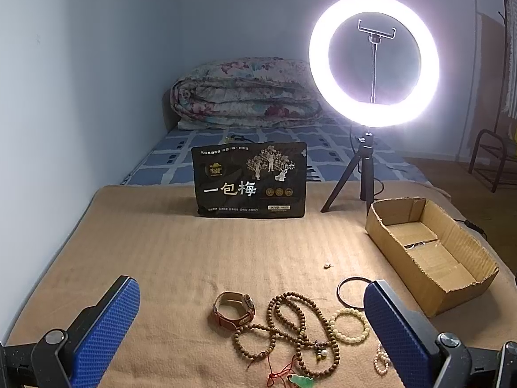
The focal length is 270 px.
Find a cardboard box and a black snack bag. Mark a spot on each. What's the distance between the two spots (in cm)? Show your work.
Cardboard box: pixel (443, 264), depth ≈ 41.9 cm
Black snack bag: pixel (239, 180), depth ≈ 57.4 cm
Offset in the image plane ≈ 42.8 cm
Depth offset = 57.4 − 41.9 = 15.5 cm
Straight-line distance = √(offset in the image plane² + depth offset²) = √(42.8² + 15.5²) = 45.5 cm
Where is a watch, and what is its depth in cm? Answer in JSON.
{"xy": [242, 302], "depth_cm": 38.8}
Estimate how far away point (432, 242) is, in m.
0.480
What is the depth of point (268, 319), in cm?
36.0
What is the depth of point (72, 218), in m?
0.543
